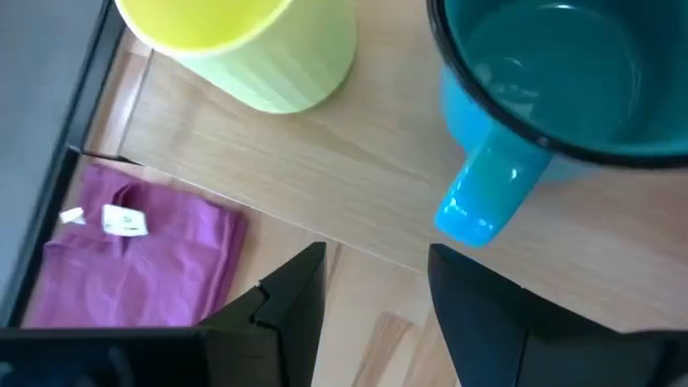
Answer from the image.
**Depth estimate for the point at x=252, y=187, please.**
The estimated depth of the point at x=252, y=187 from the camera is 8.6 in.

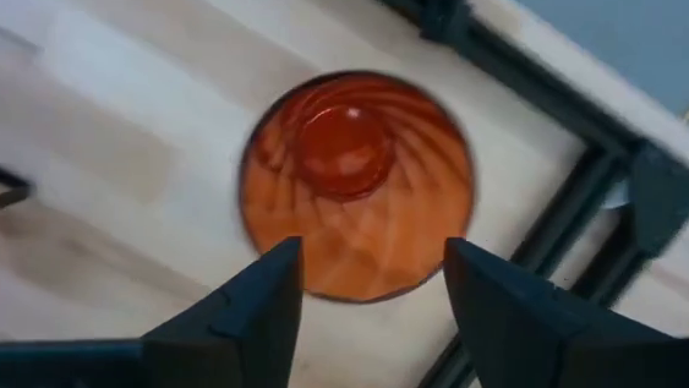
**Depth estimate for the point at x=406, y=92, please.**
The estimated depth of the point at x=406, y=92 from the camera is 9.9 in.

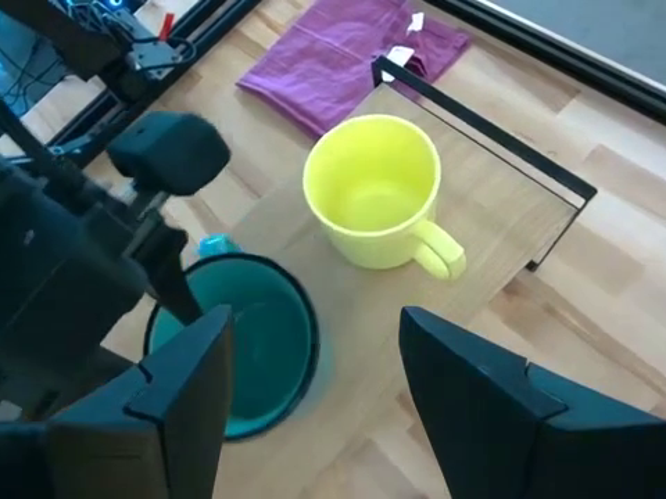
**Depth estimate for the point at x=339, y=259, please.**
The estimated depth of the point at x=339, y=259 from the camera is 14.4 in.

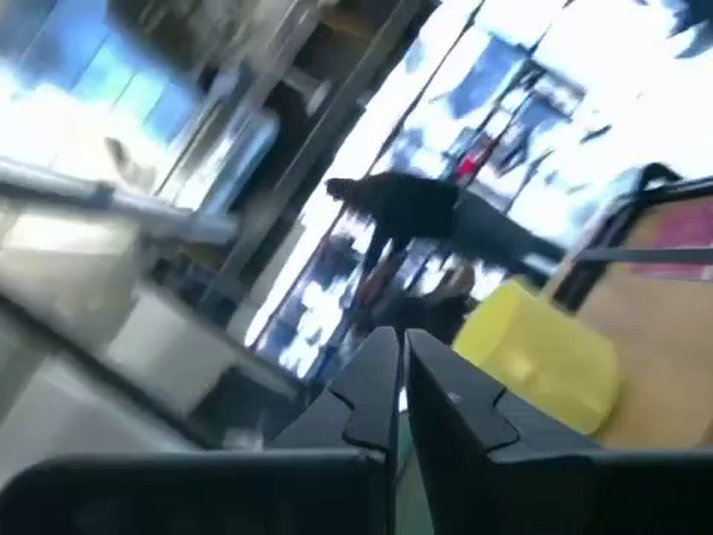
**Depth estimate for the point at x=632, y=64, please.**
The estimated depth of the point at x=632, y=64 from the camera is 134.6 in.

